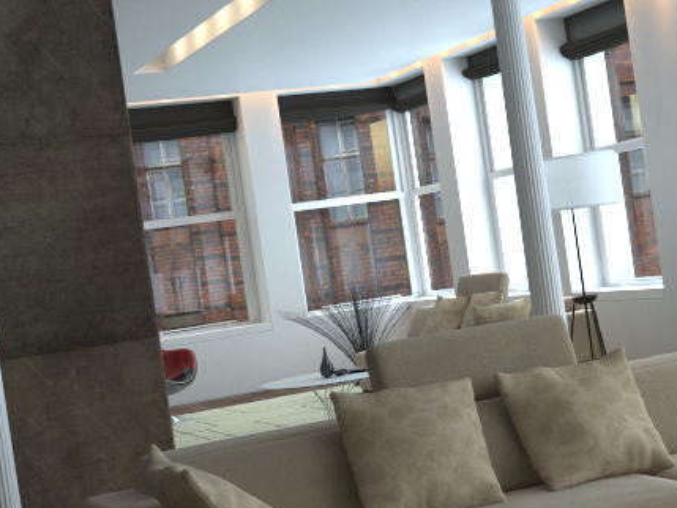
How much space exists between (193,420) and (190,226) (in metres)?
2.84

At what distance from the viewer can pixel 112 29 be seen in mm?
6944

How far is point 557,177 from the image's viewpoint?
9.52 m

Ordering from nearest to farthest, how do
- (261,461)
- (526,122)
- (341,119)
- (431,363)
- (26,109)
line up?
(261,461) → (431,363) → (26,109) → (526,122) → (341,119)

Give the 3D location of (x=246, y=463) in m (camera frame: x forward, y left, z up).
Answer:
(4.55, 0.29, -0.68)

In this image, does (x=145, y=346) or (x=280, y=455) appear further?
(x=145, y=346)

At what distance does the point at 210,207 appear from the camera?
14.5 meters

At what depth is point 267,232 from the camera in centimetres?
1433

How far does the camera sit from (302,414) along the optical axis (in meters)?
11.5

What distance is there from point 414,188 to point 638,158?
4.39 metres

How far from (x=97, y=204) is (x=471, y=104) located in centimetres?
720

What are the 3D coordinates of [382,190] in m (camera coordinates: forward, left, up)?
(15.22, -0.48, 0.70)

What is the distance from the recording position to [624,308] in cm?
1100

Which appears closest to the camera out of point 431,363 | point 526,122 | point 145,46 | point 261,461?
point 261,461

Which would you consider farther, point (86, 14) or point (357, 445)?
point (86, 14)

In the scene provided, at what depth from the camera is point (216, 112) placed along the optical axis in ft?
47.5

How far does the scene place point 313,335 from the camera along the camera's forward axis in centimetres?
1446

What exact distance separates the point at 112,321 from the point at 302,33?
14.9ft

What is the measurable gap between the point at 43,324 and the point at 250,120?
777 centimetres

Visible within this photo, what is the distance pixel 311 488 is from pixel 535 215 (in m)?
3.23

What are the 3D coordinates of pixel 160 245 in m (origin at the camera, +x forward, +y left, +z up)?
(14.26, 1.79, 0.09)

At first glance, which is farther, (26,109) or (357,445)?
(26,109)

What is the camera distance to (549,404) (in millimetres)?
4804
